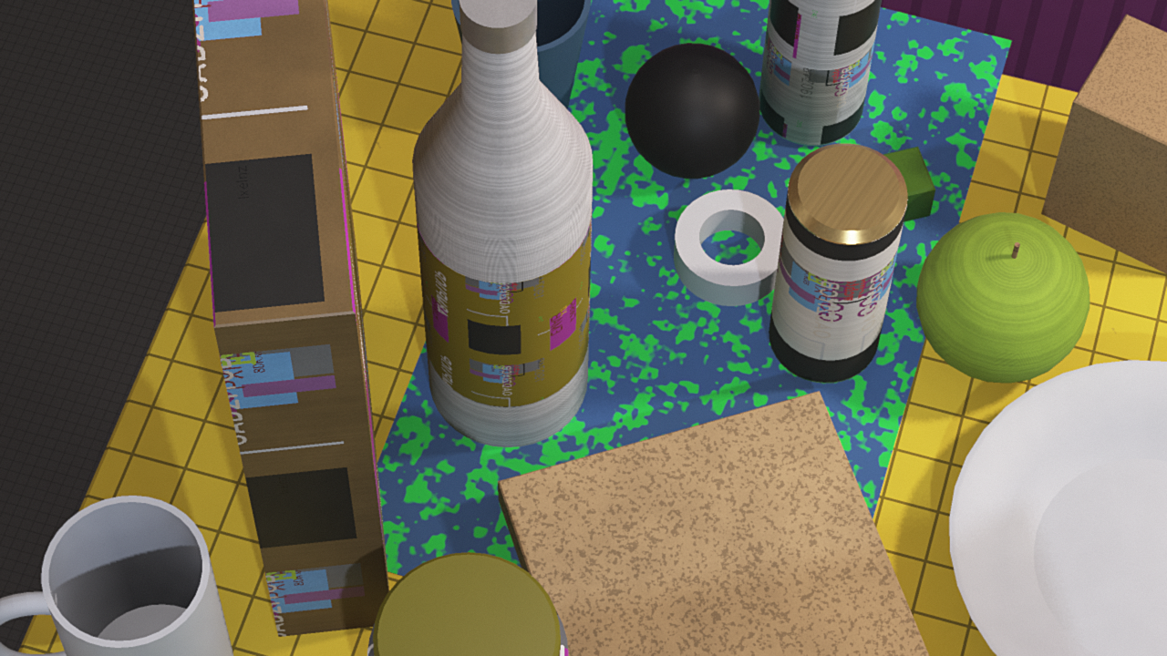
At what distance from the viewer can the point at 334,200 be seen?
3.438 feet

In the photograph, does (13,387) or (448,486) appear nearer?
(448,486)

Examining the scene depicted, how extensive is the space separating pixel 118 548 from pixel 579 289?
231 millimetres

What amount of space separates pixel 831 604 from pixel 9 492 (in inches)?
43.64

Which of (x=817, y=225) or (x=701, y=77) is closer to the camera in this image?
(x=817, y=225)

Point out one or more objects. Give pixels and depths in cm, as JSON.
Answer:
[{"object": "ball", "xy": [692, 110], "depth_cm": 133.6}]

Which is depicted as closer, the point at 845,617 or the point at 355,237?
the point at 845,617

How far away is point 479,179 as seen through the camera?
3.726 ft

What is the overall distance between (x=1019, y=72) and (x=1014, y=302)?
27.40 inches

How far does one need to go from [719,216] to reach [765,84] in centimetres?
7.3

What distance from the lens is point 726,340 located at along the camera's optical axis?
1.343 m

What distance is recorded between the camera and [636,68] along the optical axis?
4.668 feet

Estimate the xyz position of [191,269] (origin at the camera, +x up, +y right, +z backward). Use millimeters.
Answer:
(29, -191, -1360)

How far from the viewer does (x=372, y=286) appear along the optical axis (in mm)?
1356

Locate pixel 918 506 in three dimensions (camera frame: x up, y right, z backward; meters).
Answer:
(-0.083, 0.156, -1.299)

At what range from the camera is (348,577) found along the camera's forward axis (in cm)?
121.7

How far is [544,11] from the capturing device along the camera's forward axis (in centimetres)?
138.7

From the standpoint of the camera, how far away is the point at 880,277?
1.254 metres
